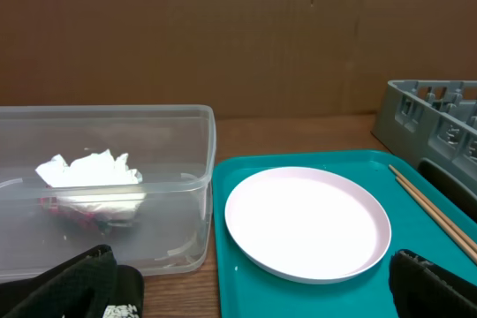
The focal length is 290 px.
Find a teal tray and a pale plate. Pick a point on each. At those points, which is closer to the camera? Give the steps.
Teal tray: at (258, 295), depth ~ 26.3 cm
Pale plate: at (309, 225), depth ~ 33.7 cm
Comparison: 26.3 < 33.7
Answer: teal tray
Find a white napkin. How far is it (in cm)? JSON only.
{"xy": [95, 170], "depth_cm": 32.7}
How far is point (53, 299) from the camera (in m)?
0.066
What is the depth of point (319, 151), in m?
0.506
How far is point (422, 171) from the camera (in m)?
0.431
